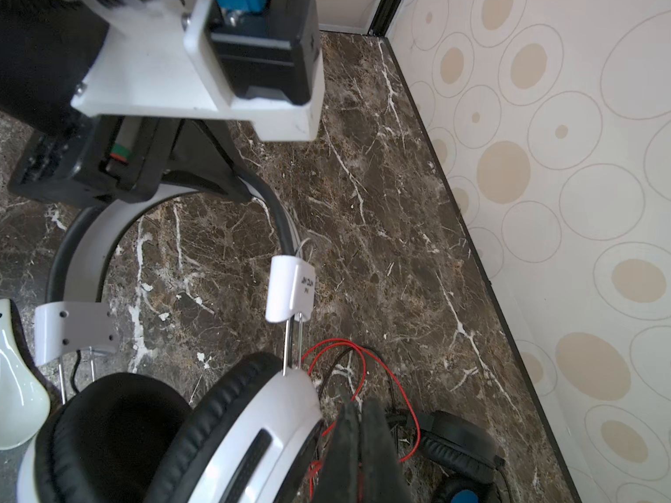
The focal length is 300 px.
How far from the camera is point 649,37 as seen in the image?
310 mm

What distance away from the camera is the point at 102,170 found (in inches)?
4.86

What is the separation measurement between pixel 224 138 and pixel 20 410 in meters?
0.33

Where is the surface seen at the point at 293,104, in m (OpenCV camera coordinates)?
(-0.014, -0.049, 0.106)

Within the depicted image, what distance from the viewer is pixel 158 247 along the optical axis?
394mm

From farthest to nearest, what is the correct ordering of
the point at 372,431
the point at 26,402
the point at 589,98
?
1. the point at 589,98
2. the point at 26,402
3. the point at 372,431

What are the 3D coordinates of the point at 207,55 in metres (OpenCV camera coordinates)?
(-0.038, -0.056, 0.093)

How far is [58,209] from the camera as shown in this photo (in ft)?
1.23

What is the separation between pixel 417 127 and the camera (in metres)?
0.61

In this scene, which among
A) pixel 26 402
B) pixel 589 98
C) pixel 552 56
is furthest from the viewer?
pixel 552 56

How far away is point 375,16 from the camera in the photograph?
0.67m

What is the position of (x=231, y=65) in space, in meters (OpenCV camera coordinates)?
(-0.033, -0.056, 0.097)

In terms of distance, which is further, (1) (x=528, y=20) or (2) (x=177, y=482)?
(1) (x=528, y=20)

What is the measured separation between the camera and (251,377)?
15.3 cm

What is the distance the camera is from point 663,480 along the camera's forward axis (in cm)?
38.8

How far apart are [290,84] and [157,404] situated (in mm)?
215

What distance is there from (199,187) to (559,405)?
653 mm

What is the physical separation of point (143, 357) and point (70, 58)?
0.32m

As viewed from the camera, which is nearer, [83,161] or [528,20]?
[83,161]

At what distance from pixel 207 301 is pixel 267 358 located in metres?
0.26

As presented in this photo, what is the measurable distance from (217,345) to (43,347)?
206mm

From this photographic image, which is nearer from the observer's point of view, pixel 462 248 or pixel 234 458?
pixel 234 458

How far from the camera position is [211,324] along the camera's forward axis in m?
0.39
